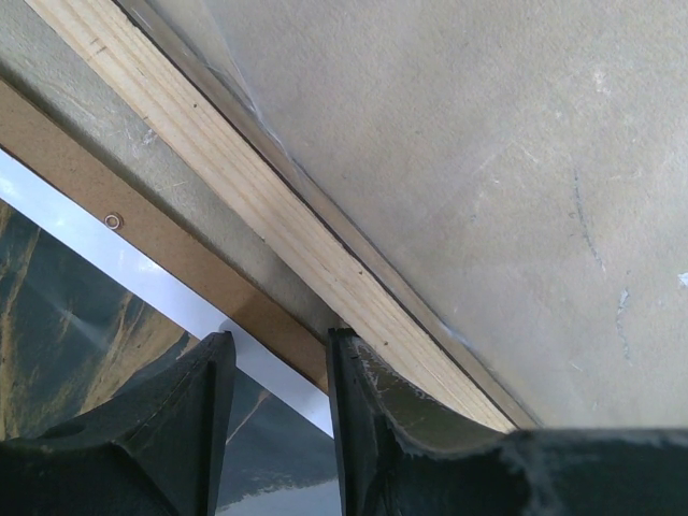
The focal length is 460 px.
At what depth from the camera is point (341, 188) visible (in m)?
0.138

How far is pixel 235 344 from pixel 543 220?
0.344 ft

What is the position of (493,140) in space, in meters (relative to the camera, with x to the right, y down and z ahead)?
(0.044, -0.035, 0.140)

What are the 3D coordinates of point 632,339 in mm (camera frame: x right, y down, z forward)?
(100, 28, 167)

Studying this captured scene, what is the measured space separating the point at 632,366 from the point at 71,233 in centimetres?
19.2

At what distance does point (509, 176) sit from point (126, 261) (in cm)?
11.8

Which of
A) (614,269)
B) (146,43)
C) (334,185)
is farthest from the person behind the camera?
(614,269)

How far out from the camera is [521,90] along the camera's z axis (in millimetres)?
137

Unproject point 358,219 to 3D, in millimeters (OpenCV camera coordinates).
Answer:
(4, -12, 142)

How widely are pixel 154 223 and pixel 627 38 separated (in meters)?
0.145

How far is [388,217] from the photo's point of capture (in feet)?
0.469

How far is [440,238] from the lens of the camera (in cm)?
14.7

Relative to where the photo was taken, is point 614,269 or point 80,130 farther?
point 614,269

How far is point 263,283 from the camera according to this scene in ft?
0.471

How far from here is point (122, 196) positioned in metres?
0.128

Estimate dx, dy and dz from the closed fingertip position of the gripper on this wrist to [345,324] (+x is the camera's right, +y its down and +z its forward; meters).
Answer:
(0.020, -0.005, 0.004)

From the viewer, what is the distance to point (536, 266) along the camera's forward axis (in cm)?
15.4

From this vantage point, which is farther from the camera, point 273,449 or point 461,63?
point 273,449

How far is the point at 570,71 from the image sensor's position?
137mm

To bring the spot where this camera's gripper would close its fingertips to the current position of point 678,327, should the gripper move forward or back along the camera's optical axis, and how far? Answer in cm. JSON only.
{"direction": "forward", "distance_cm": 2.1}

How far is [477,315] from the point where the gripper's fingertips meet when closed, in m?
0.065

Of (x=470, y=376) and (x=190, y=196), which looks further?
(x=470, y=376)

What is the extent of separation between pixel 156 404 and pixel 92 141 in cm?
8.2

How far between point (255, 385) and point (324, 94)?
0.094 meters

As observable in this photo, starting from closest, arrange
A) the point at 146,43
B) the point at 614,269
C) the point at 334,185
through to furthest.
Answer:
1. the point at 146,43
2. the point at 334,185
3. the point at 614,269

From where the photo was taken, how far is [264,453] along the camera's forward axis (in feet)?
0.527

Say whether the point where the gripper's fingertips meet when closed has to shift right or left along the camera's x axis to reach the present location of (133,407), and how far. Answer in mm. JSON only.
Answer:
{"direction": "left", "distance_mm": 19}
